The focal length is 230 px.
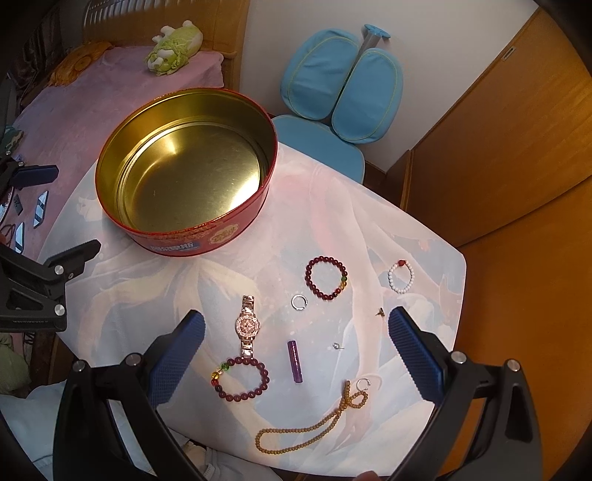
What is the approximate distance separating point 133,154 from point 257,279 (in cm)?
31.0

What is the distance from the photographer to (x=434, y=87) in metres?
0.702

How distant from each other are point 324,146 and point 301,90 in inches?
9.41

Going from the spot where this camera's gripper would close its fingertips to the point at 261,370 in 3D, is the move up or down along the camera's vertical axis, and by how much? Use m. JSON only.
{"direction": "down", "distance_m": 0.123}

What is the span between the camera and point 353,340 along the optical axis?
0.303 meters

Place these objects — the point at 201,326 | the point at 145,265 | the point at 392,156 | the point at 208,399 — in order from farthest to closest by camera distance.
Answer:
the point at 392,156 > the point at 145,265 > the point at 208,399 > the point at 201,326

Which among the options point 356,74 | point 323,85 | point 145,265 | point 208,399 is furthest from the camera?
point 323,85

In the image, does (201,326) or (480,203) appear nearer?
(201,326)

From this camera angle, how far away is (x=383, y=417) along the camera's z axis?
0.888ft

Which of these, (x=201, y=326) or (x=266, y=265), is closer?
(x=201, y=326)

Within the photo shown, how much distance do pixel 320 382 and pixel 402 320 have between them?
236 millimetres

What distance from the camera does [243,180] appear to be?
333mm

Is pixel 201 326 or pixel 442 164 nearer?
pixel 201 326

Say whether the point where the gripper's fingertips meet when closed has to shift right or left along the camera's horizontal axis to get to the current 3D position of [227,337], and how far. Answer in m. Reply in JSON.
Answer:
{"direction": "left", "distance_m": 0.093}

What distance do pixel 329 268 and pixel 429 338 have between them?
0.252 meters

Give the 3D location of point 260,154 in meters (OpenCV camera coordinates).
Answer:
(-0.064, -0.152, 0.351)

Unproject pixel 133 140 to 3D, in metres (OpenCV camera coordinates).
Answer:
(-0.284, -0.181, 0.279)

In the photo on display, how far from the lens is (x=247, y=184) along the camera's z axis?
0.333 metres

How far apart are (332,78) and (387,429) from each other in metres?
0.977

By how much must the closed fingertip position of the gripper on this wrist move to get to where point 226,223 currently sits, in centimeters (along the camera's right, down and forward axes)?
(-8.3, -6.3, 11.8)

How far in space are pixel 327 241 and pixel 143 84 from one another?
3.464ft

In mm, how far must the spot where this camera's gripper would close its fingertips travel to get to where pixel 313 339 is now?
187

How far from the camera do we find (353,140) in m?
0.811

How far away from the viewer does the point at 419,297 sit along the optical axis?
0.353 metres

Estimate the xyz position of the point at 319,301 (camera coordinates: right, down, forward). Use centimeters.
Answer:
(2.8, 7.7, 31.0)

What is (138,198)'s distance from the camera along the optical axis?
0.930 feet

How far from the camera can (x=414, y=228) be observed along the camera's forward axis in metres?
0.395
